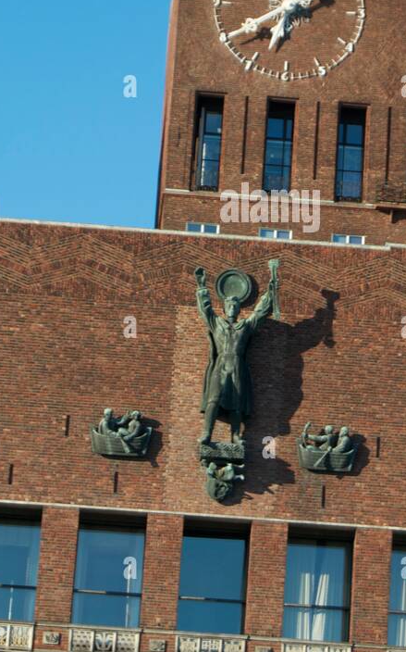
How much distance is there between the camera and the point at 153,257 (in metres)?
59.9

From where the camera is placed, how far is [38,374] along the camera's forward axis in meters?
58.7

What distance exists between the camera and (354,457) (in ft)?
191

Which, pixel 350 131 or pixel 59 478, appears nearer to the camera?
pixel 59 478

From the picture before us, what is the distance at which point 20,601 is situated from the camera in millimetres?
57871

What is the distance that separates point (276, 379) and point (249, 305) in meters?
2.34

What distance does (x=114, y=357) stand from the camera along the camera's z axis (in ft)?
193

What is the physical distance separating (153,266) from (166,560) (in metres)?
8.69

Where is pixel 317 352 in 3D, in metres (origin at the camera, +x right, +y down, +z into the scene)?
(3.35, 0.77, 59.21)

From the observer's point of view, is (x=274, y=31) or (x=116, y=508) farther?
(x=274, y=31)

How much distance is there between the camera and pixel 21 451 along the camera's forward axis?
2286 inches

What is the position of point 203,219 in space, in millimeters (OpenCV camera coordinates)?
(-2, -3499, 67016)

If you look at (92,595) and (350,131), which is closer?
(92,595)

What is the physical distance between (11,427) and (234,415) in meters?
6.38

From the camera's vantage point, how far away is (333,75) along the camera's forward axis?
6794 centimetres

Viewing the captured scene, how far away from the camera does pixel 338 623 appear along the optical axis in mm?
58131

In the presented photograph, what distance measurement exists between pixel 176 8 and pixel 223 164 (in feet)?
21.0

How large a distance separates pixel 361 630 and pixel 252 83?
19926 millimetres

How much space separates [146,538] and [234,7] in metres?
20.0

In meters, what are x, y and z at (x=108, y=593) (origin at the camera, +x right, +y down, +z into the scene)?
(-2.67, 7.55, 57.94)

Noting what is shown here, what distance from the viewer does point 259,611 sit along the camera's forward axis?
5731 cm
